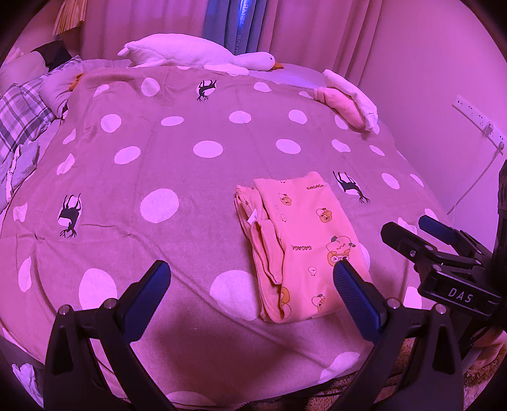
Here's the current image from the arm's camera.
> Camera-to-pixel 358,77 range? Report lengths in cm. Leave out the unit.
120.5
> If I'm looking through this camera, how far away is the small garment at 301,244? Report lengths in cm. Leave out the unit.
26.3
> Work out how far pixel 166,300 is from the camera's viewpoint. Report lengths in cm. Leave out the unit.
19.6
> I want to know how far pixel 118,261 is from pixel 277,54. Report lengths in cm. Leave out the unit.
149.2
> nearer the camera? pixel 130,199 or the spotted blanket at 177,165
pixel 130,199
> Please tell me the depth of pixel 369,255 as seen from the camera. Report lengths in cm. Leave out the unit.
29.1
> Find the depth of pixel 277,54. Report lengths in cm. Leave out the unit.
107.0
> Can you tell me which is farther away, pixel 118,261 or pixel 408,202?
pixel 408,202
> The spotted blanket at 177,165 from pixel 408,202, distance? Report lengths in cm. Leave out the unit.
60.1
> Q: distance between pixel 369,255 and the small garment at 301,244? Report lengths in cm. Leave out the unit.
14.2
